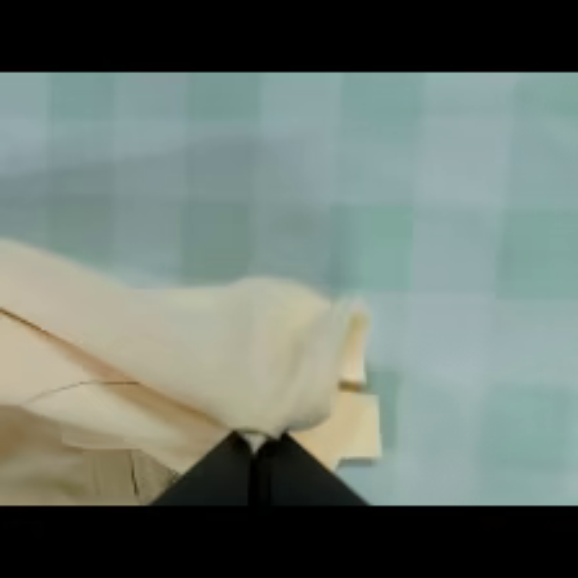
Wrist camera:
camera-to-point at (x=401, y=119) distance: 284 mm
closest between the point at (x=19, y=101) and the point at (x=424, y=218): the point at (x=424, y=218)
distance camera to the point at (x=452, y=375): 284 mm
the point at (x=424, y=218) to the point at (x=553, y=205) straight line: 57 mm
